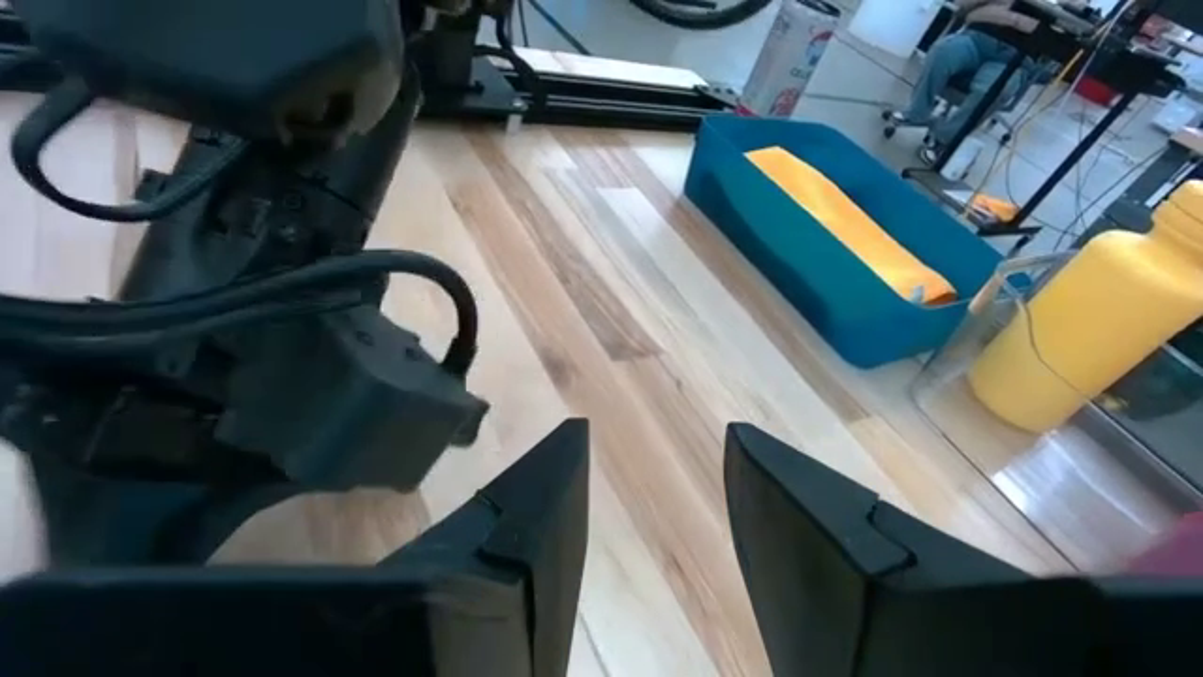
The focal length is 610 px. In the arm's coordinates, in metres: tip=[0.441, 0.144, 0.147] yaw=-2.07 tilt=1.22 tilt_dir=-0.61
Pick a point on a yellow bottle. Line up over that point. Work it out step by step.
Yellow bottle: pixel (1100, 320)
Where the gripper would land: below the picture
Offset right in the picture ≈ 0.340 m
Offset up in the picture ≈ 0.227 m
Picture right, in the arm's axes = (cos(yaw), sin(yaw)) = (cos(-2.07), sin(-2.07)) = (-0.479, -0.878)
Picture up, in the arm's axes = (-sin(yaw), cos(yaw)) = (0.878, -0.479)
Move = offset right * picture right + offset up * picture up = 0.340 * (-0.479, -0.878) + 0.227 * (0.878, -0.479) = (0.036, -0.407) m
Goal = tip + move = (0.441, 0.144) + (0.036, -0.407) = (0.477, -0.263) m
Length of the move = sqrt(0.036^2 + (-0.407)^2) = 0.409 m
Already lined up (within 0.02 m)? 0.409 >= 0.02, so no
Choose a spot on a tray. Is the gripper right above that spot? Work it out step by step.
Tray: pixel (752, 179)
Where the gripper would land: below the picture
Offset right in the picture ≈ 0.142 m
Offset up in the picture ≈ 0.371 m
Picture right, in the arm's axes = (cos(yaw), sin(yaw)) = (cos(-2.07), sin(-2.07)) = (-0.479, -0.878)
Picture up, in the arm's axes = (-sin(yaw), cos(yaw)) = (0.878, -0.479)
Move = offset right * picture right + offset up * picture up = 0.142 * (-0.479, -0.878) + 0.371 * (0.878, -0.479) = (0.258, -0.302) m
Goal = tip + move = (0.441, 0.144) + (0.258, -0.302) = (0.699, -0.158) m
Length of the move = sqrt(0.258^2 + (-0.302)^2) = 0.397 m
Lined up (within 0.02 m)? 0.397 >= 0.02, so no
